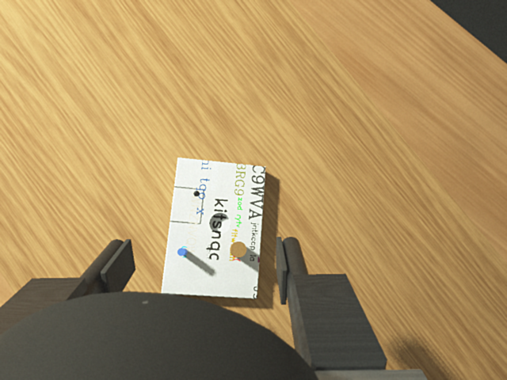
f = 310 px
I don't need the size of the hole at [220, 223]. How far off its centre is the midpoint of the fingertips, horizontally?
20 mm.
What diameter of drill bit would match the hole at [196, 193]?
4 mm.
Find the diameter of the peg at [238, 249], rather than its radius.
10 mm.
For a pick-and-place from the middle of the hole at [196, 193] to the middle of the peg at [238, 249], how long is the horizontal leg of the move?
45 mm.
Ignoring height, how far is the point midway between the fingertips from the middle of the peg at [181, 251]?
15 mm.
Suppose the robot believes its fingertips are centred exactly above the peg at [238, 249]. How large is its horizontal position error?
19 mm.
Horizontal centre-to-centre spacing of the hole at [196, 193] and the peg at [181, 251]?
38 mm.
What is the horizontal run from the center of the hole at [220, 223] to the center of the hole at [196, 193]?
25 mm.
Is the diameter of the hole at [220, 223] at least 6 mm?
Yep.
